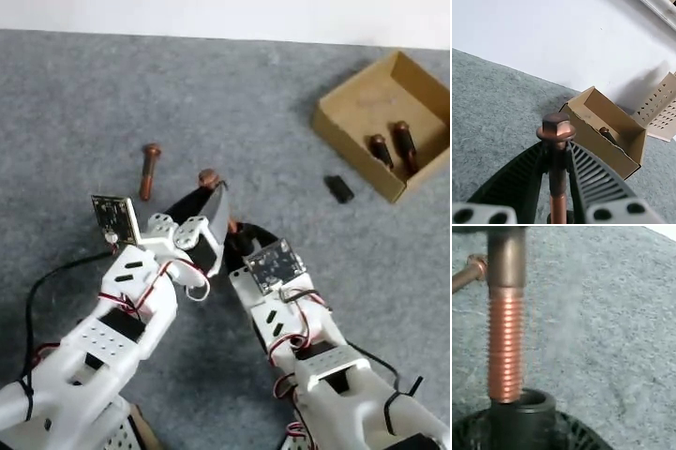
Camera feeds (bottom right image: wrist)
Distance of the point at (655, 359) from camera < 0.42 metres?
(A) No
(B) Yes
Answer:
(B) Yes
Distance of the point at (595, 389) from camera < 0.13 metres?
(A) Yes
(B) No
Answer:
(B) No
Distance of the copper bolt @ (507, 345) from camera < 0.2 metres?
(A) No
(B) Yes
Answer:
(B) Yes
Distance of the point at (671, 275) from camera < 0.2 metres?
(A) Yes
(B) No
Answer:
(B) No
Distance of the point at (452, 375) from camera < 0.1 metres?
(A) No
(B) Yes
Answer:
(A) No
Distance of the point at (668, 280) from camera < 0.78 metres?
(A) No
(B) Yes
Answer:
(B) Yes
